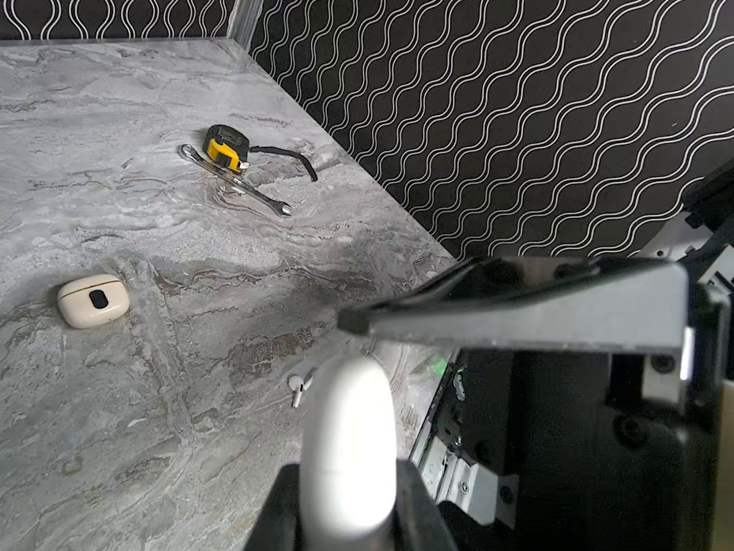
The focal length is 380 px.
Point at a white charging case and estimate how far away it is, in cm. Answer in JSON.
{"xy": [93, 299], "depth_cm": 35.5}
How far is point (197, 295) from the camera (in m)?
0.439
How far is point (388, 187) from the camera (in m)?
0.847
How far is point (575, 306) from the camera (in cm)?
8.8
